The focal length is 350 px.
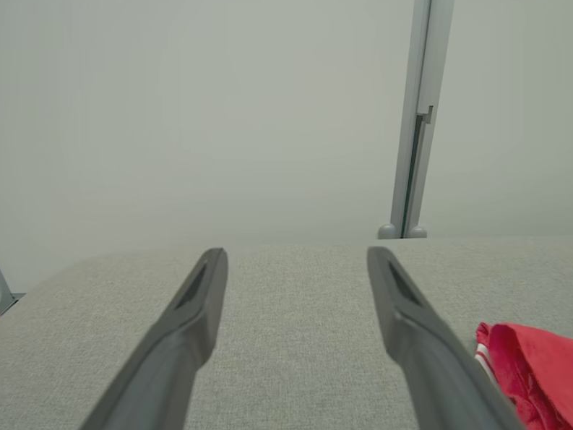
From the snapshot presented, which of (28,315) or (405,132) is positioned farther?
(405,132)

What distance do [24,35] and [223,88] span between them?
380 millimetres

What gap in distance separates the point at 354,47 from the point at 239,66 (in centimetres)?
22.1

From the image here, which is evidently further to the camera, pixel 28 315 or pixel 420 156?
pixel 420 156

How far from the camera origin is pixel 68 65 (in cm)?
70.3

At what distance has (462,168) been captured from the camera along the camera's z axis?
2.458ft

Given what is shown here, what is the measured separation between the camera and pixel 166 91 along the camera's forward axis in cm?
71.8

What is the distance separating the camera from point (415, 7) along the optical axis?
0.64 metres

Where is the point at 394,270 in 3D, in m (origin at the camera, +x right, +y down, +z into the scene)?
(0.029, 0.015, 0.092)

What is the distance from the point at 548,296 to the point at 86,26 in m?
0.84

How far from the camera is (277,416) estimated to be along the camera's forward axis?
24.2 cm

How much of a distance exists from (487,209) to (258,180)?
527 millimetres

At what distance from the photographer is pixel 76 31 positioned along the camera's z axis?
67.8 centimetres

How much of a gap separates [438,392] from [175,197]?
801 millimetres

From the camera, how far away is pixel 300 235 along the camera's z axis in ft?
2.77

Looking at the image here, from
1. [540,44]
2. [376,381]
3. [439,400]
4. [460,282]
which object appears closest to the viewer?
[439,400]

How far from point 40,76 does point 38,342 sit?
0.59 metres

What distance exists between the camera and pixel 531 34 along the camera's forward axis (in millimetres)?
636

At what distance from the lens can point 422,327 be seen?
0.07 metres

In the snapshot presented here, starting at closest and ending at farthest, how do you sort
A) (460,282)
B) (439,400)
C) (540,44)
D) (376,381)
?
1. (439,400)
2. (376,381)
3. (460,282)
4. (540,44)

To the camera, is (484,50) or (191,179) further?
(191,179)

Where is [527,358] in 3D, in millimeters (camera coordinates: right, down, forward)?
(166, 99, 226)

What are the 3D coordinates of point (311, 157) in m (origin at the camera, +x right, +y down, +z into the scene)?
(0.058, -0.123, 0.765)
